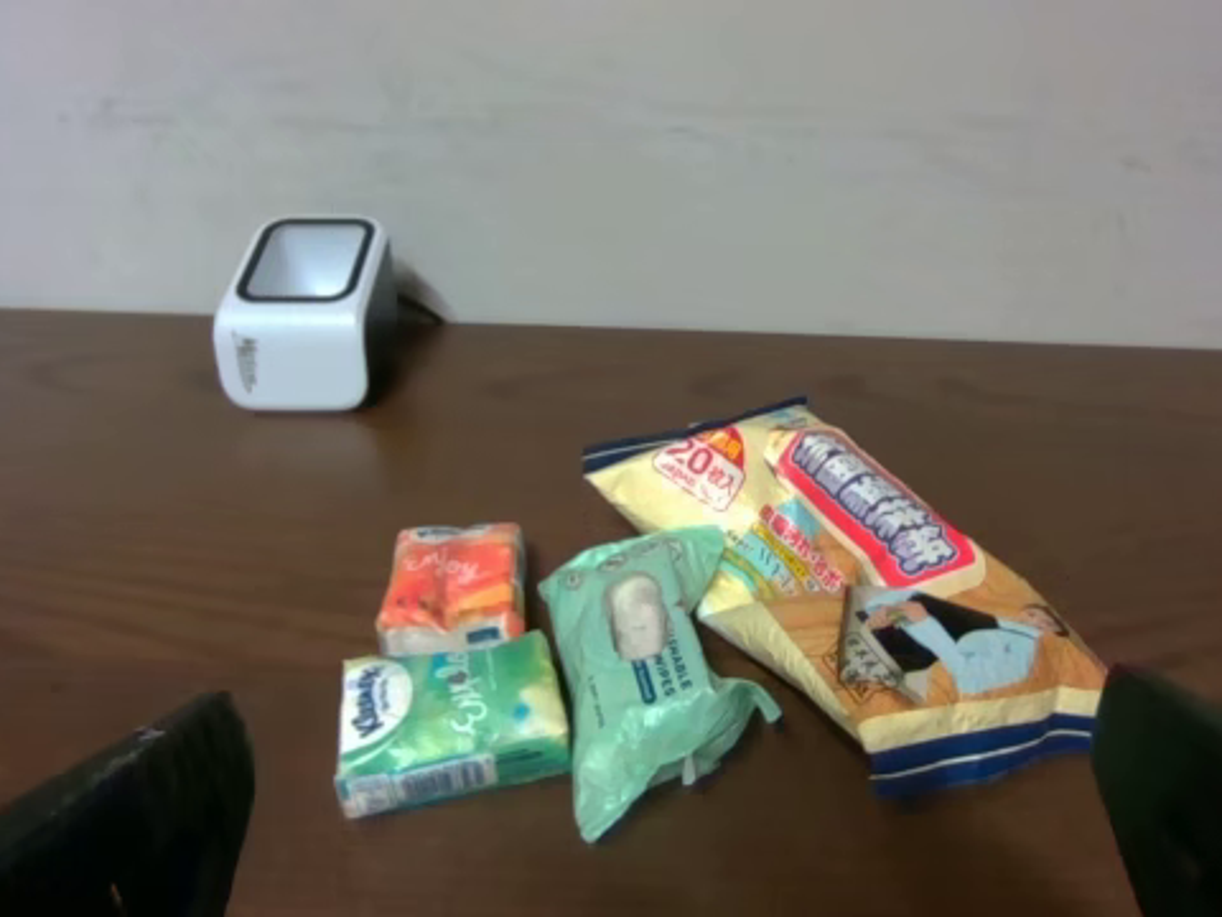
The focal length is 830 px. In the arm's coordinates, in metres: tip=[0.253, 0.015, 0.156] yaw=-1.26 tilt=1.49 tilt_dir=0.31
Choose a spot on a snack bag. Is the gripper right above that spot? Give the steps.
Snack bag: at (665, 714)
Going straight down, the gripper lands: below the picture
Error right in the picture ≈ 0.004 m
Error up in the picture ≈ 0.123 m
Picture right, in the arm's axes = (cos(yaw), sin(yaw)) = (cos(-1.26), sin(-1.26)) = (0.306, -0.952)
Picture up, in the arm's axes = (-sin(yaw), cos(yaw)) = (0.952, 0.306)
Move = error right · picture right + error up · picture up = 0.004 · (0.306, -0.952) + 0.123 · (0.952, 0.306) = (0.118, 0.034) m
Target = tip + move = (0.253, 0.015) + (0.118, 0.034) = (0.371, 0.049) m
Distance to move = √(0.118² + 0.034²) = 0.123 m
Lined up (within 0.02 m)? 0.123 ≥ 0.02, so no
